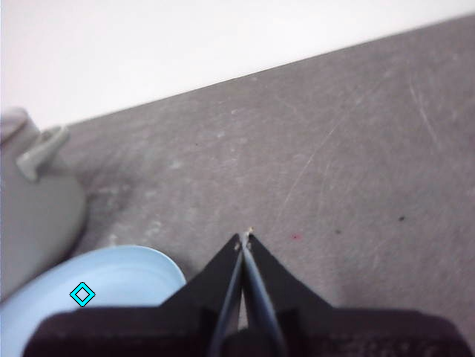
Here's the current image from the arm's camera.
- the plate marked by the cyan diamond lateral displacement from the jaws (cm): 14.8 left
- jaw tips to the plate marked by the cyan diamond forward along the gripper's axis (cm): 13.4
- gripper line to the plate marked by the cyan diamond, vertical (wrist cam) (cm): 14.0 down
